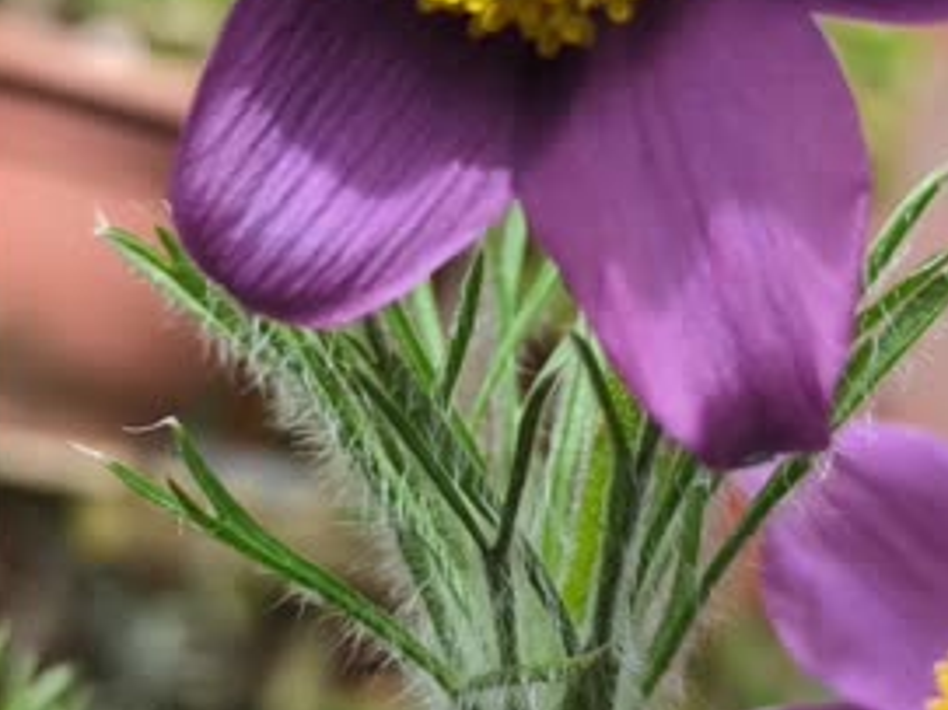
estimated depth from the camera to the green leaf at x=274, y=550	25.0 cm
